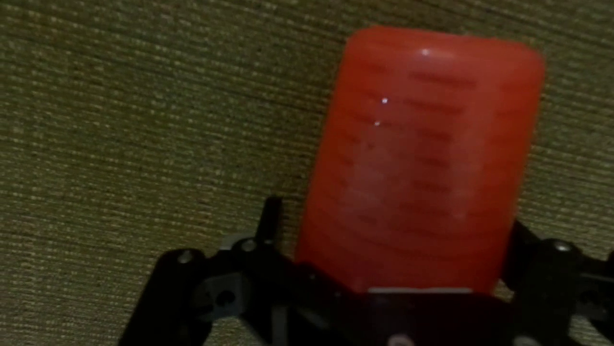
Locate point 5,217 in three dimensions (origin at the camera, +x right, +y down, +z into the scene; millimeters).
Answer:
(-133, 19, 154)

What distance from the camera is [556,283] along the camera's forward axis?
90 mm

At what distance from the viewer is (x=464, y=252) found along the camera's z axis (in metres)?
0.109

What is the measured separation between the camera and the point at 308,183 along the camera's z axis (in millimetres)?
155

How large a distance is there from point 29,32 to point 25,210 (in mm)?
74

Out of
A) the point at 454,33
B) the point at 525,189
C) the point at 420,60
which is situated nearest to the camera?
the point at 420,60

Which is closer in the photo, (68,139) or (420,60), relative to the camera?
(420,60)

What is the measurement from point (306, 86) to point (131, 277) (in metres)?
0.122

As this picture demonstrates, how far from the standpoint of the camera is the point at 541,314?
3.09 inches

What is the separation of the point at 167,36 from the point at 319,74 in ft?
0.193

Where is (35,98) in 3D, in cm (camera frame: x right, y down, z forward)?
(-10.7, -3.0, 13.7)

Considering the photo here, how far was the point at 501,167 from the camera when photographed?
10.7 centimetres

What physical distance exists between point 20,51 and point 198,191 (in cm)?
8.2

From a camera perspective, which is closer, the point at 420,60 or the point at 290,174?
the point at 420,60

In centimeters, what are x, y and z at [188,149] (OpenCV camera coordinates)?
(-5.1, -1.1, 14.7)

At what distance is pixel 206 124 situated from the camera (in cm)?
14.3

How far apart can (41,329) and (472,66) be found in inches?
8.77

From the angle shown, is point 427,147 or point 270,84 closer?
point 427,147

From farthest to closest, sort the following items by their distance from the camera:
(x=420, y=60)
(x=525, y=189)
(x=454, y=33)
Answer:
(x=525, y=189), (x=454, y=33), (x=420, y=60)

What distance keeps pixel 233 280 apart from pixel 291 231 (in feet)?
0.176

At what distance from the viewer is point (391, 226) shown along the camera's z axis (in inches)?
4.24

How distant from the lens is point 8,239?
6.20 inches

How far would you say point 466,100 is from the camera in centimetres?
9.7
